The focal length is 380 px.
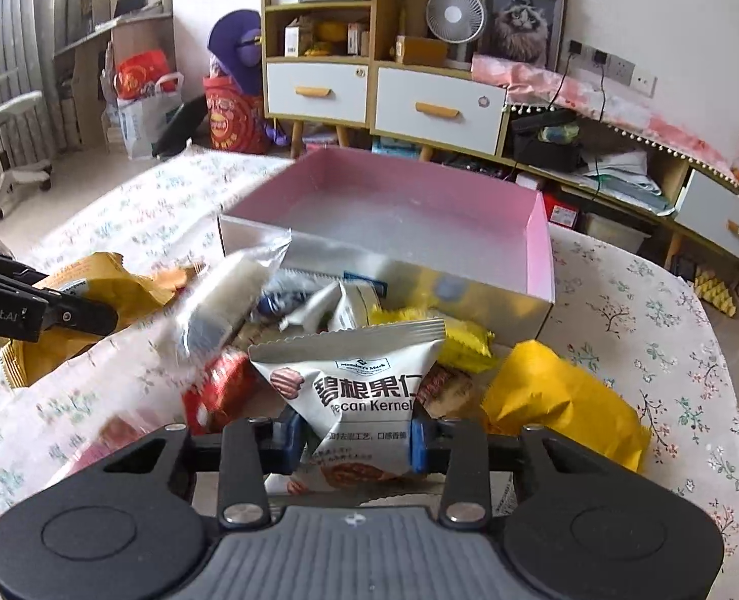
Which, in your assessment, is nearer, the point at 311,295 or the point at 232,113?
the point at 311,295

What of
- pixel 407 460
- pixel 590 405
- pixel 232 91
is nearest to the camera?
pixel 407 460

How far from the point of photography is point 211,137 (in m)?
1.37

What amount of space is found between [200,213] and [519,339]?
345 millimetres

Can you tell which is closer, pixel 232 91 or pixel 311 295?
pixel 311 295

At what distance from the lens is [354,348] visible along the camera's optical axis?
0.13 meters

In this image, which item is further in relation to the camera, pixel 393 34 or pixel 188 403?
pixel 393 34

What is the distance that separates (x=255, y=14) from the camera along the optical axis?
103.6 cm

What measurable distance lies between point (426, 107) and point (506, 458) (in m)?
1.06

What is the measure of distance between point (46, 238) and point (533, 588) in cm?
55.0

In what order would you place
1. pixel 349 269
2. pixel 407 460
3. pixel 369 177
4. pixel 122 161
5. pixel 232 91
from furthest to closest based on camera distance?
pixel 122 161, pixel 232 91, pixel 369 177, pixel 349 269, pixel 407 460

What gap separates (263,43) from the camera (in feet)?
3.31

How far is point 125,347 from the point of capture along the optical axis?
0.23 meters

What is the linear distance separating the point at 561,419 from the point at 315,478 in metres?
0.12

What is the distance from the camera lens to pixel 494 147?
960 millimetres

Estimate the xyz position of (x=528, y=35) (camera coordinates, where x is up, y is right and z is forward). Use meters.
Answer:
(0.846, 0.514, 0.901)

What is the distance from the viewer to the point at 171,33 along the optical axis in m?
1.35

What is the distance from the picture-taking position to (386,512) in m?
0.06

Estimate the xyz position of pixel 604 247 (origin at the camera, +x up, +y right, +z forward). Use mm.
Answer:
(65, 282, 386)

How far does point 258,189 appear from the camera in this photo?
1.046 feet

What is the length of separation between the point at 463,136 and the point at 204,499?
1.05 metres

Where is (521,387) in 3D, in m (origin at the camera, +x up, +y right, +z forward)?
(-0.044, 0.078, 0.179)

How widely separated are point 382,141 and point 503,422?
1.13 meters
